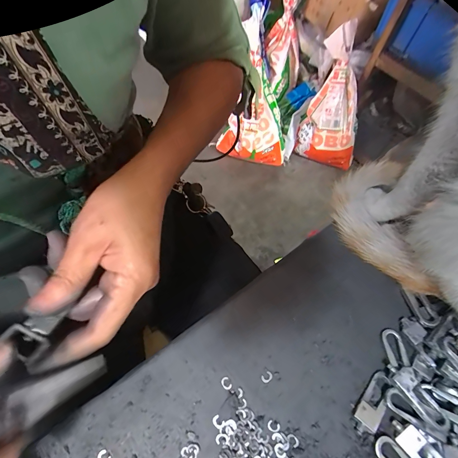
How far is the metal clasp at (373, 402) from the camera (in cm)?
19.3
